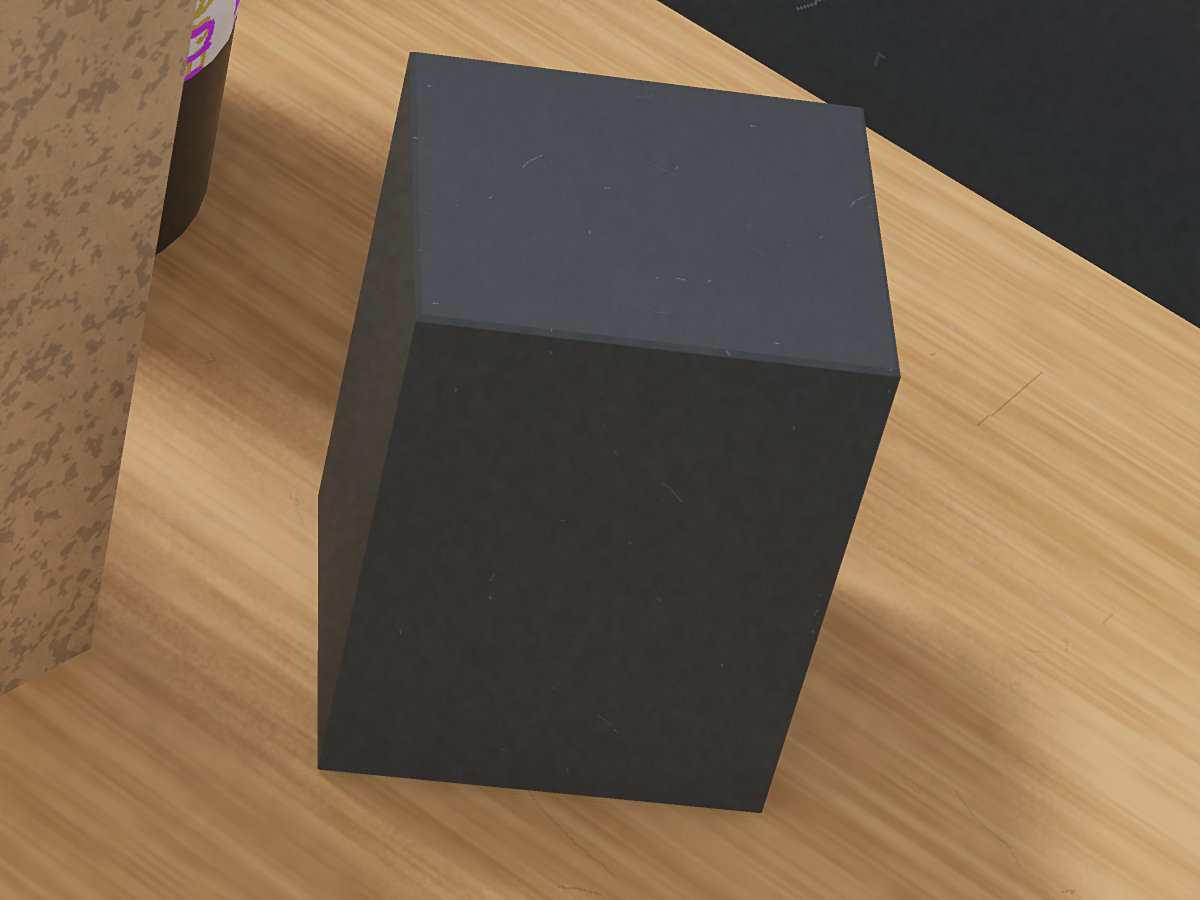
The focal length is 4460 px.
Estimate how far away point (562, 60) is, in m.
0.863
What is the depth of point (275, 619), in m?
0.737
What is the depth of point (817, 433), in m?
0.668
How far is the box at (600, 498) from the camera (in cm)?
71.5
